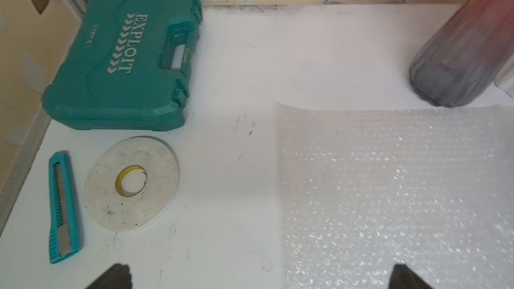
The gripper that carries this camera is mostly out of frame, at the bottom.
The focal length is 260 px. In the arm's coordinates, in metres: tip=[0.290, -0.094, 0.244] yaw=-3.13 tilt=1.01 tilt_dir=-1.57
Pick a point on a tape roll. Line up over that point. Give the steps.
Tape roll: pixel (122, 209)
Spot straight below the gripper: (254, 288)
Offset right in the picture ≈ -0.170 m
Offset up in the picture ≈ 0.082 m
Picture right, in the arm's axes = (cos(yaw), sin(yaw)) = (cos(-3.13), sin(-3.13)) = (-1.000, -0.012)
Picture up, in the arm's axes = (-sin(yaw), cos(yaw)) = (0.012, -1.000)
Move = offset right × picture right + offset up × picture up = -0.170 × (-1.000, -0.012) + 0.082 × (0.012, -1.000) = (0.171, -0.080) m
New position = tip + move = (0.290, -0.094) + (0.171, -0.080) = (0.461, -0.174) m
Length of the move = √(0.171² + (-0.080)²) = 0.189 m
Lined up before the move (within 0.02 m)? 0.189 ≥ 0.02, so no
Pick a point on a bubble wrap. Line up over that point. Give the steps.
Bubble wrap: pixel (489, 196)
Spot straight below the gripper: (254, 288)
Offset right in the picture ≈ 0.303 m
Offset up in the picture ≈ 0.096 m
Picture right, in the arm's axes = (cos(yaw), sin(yaw)) = (cos(-3.13), sin(-3.13)) = (-1.000, -0.012)
Picture up, in the arm's axes = (-sin(yaw), cos(yaw)) = (0.012, -1.000)
Move = offset right × picture right + offset up × picture up = 0.303 × (-1.000, -0.012) + 0.096 × (0.012, -1.000) = (-0.302, -0.100) m
New position = tip + move = (0.290, -0.094) + (-0.302, -0.100) = (-0.012, -0.194) m
Length of the move = √((-0.302)² + (-0.100)²) = 0.318 m
Lined up before the move (within 0.02 m)? 0.318 ≥ 0.02, so no
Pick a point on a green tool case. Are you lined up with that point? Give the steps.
Green tool case: pixel (117, 85)
Spot straight below the gripper: (254, 288)
Offset right in the picture ≈ -0.195 m
Offset up in the picture ≈ 0.232 m
Picture right, in the arm's axes = (cos(yaw), sin(yaw)) = (cos(-3.13), sin(-3.13)) = (-1.000, -0.012)
Picture up, in the arm's axes = (-sin(yaw), cos(yaw)) = (0.012, -1.000)
Move = offset right × picture right + offset up × picture up = -0.195 × (-1.000, -0.012) + 0.232 × (0.012, -1.000) = (0.198, -0.230) m
New position = tip + move = (0.290, -0.094) + (0.198, -0.230) = (0.488, -0.324) m
Length of the move = √(0.198² + (-0.230)²) = 0.303 m
Lined up (within 0.02 m)? 0.303 ≥ 0.02, so no
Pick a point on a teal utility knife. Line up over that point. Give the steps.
Teal utility knife: pixel (65, 227)
Spot straight below the gripper: (254, 288)
Offset right in the picture ≈ -0.233 m
Offset up in the picture ≈ 0.061 m
Picture right, in the arm's axes = (cos(yaw), sin(yaw)) = (cos(-3.13), sin(-3.13)) = (-1.000, -0.012)
Picture up, in the arm's axes = (-sin(yaw), cos(yaw)) = (0.012, -1.000)
Move = offset right × picture right + offset up × picture up = -0.233 × (-1.000, -0.012) + 0.061 × (0.012, -1.000) = (0.234, -0.058) m
New position = tip + move = (0.290, -0.094) + (0.234, -0.058) = (0.524, -0.152) m
Length of the move = √(0.234² + (-0.058)²) = 0.241 m
Lined up before the move (within 0.02 m)? 0.241 ≥ 0.02, so no
